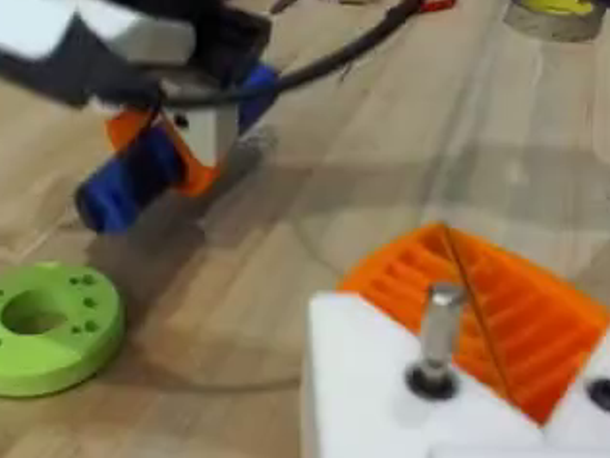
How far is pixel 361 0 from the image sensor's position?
0.866 meters

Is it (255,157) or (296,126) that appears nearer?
(255,157)

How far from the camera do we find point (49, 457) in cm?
32.7

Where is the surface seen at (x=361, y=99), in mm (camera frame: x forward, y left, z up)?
(646, -52, 120)

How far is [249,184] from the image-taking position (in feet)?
1.711

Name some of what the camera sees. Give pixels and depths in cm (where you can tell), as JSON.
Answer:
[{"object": "tape roll", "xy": [553, 14], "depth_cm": 77.9}, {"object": "metal screw", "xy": [439, 337]}]

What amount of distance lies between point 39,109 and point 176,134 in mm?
253

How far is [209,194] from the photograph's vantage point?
0.510 m

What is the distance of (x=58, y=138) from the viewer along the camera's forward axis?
0.566 meters

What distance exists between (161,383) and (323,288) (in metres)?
0.116

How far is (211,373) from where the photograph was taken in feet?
1.221

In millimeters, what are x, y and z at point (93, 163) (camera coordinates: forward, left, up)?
(537, 164, 51)

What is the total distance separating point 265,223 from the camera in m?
0.484

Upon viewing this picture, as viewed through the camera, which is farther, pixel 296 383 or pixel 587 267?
pixel 587 267

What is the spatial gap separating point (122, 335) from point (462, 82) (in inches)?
17.43

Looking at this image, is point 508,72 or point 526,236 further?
point 508,72

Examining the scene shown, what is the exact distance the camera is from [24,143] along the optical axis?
0.555m

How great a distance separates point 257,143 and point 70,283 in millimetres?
223
